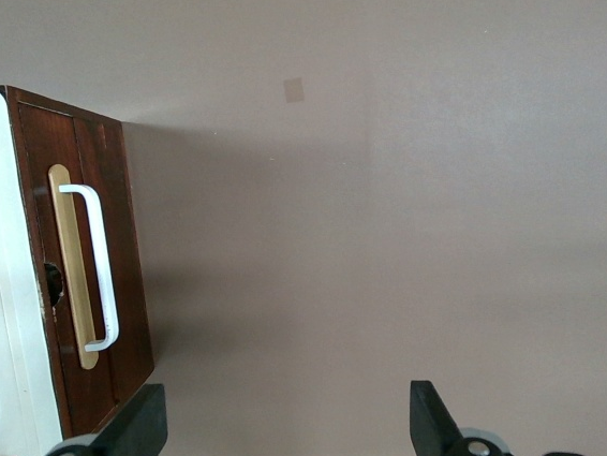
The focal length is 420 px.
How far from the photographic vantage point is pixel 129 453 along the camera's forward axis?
0.12 m

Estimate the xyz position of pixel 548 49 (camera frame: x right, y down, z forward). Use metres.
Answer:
(0.318, -0.231, 0.531)

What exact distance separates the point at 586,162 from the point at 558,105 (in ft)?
0.28

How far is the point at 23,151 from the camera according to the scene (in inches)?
14.60

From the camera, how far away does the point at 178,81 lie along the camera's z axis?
548 millimetres

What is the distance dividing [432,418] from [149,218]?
0.52 m

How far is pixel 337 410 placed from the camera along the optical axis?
60.1cm

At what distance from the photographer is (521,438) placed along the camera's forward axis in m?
0.60

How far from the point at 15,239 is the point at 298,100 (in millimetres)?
352

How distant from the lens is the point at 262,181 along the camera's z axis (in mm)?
562

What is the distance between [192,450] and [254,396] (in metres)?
0.13

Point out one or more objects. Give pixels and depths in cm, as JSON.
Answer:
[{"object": "drawer", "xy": [93, 275], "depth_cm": 44.7}]

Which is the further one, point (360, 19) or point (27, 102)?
point (360, 19)

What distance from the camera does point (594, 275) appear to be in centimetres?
56.7

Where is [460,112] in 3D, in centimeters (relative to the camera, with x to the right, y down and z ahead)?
(20.7, -15.3, 54.4)

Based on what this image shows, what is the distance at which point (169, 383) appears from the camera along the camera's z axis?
601 mm

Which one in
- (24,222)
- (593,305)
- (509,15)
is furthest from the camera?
(593,305)
